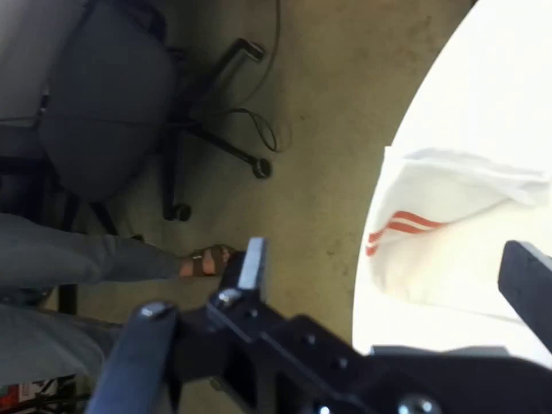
the towel located at (453, 253) compared to point (423, 28), nearer: The towel located at (453, 253).
point (305, 45) compared to point (467, 333), nearer: Point (467, 333).
point (454, 122) compared to point (256, 234), nearer: Point (454, 122).
point (32, 29) compared to point (486, 174), nearer: Point (486, 174).
est. distance point (454, 122) to point (423, 28): 1046 mm.
